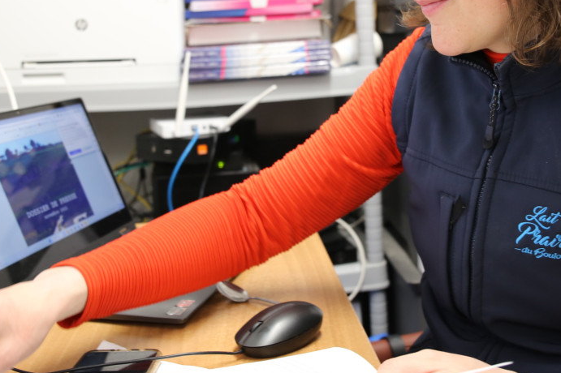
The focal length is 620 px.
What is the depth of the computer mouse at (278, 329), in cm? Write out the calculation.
Edge pixels: (240, 349), (321, 311)
Physical size ~ 10.0 cm
Apparent size = sqrt((321 - 240)**2 + (349 - 311)**2) = 89 px
Depth = focal length * physical size / apparent size = 620 * 10.0 / 89 = 69.7 cm
